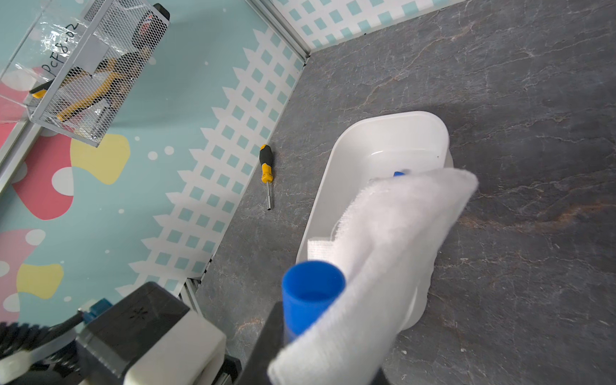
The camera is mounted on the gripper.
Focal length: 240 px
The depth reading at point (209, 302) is 22.8 in.
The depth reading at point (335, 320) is 2.6 in.
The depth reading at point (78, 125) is 15.6 in.
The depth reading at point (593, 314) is 7.6 in.
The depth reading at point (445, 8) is 16.2 in.
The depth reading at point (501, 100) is 11.6 in.
